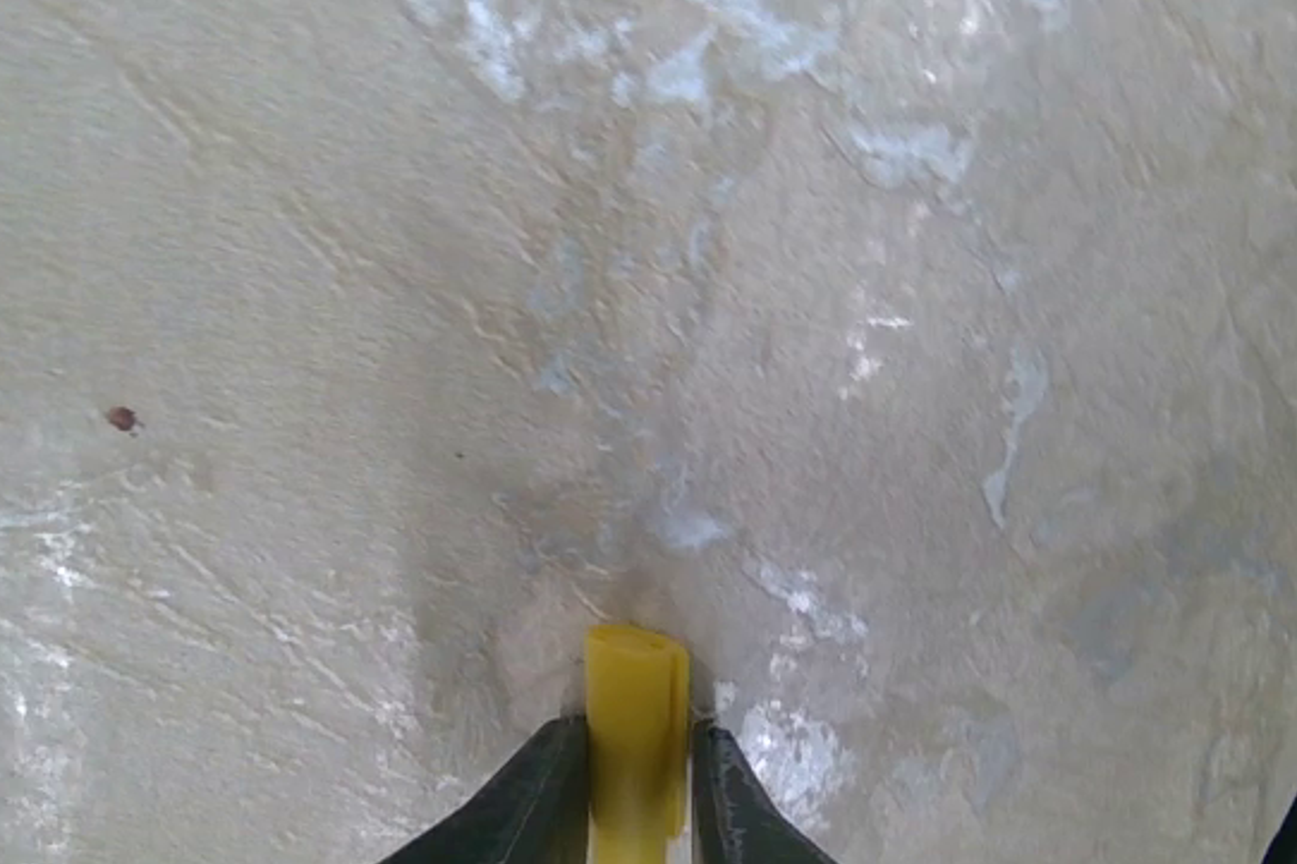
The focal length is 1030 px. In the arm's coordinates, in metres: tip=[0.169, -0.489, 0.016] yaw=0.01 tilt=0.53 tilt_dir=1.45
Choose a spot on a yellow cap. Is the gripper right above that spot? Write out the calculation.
Yellow cap: at (635, 661)
Spot straight below the gripper: (635, 744)
Offset right in the image ≈ -0.001 m
Offset up in the image ≈ 0.014 m
Image right, in the arm's axes = (cos(yaw), sin(yaw)) = (cos(0.01), sin(0.01)) = (1.000, 0.010)
Image up, in the arm's axes = (-sin(yaw), cos(yaw)) = (-0.010, 1.000)
Move = offset right · image right + offset up · image up = -0.001 · (1.000, 0.010) + 0.014 · (-0.010, 1.000) = (-0.001, 0.014) m
New position = tip + move = (0.169, -0.489) + (-0.001, 0.014) = (0.168, -0.475) m
Length of the move = √((-0.001)² + 0.014²) = 0.014 m
Lined up (within 0.02 m)? 0.014 < 0.02, so yes
